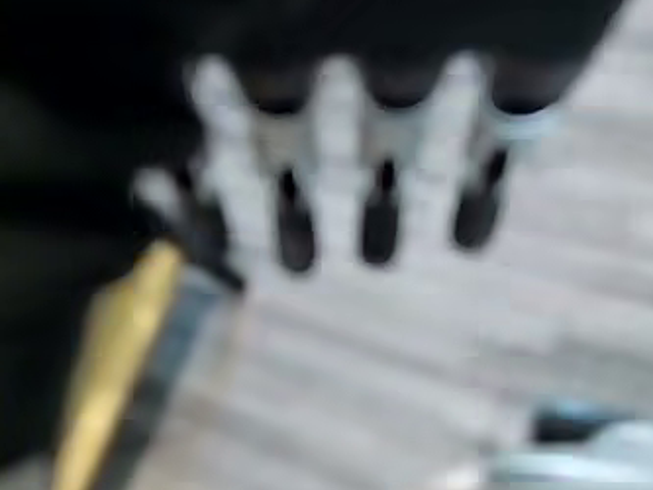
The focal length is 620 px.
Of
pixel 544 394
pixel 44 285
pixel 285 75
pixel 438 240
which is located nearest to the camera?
pixel 44 285

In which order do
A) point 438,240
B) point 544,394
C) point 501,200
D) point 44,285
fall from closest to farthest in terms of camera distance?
point 44,285 → point 501,200 → point 544,394 → point 438,240

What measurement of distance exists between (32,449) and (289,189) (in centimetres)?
7.5

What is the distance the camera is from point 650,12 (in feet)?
2.425

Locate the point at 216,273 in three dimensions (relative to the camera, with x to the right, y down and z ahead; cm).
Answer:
(-12.4, 3.4, 71.5)

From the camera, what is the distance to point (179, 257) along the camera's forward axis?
679 millimetres

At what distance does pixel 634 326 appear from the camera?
0.597m

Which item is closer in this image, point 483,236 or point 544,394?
point 483,236

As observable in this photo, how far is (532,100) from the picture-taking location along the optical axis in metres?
0.108

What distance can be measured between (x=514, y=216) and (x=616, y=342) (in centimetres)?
17.5

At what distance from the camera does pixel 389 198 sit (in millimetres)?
153

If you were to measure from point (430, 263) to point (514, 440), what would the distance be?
21.6 centimetres

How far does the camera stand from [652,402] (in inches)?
22.12

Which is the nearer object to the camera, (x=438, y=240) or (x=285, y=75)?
(x=285, y=75)

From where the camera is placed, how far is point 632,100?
701 mm

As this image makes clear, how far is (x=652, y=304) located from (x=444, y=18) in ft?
2.001

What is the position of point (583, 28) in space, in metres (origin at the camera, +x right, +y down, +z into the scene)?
(0.035, -0.029, 0.089)

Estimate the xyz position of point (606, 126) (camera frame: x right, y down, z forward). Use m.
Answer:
(0.307, -0.127, 0.698)

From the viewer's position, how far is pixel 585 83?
2.388 ft

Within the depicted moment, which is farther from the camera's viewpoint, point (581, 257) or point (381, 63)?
point (581, 257)

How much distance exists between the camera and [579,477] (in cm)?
14.7

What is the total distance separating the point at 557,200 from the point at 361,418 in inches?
12.49

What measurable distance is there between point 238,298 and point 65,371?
668 mm
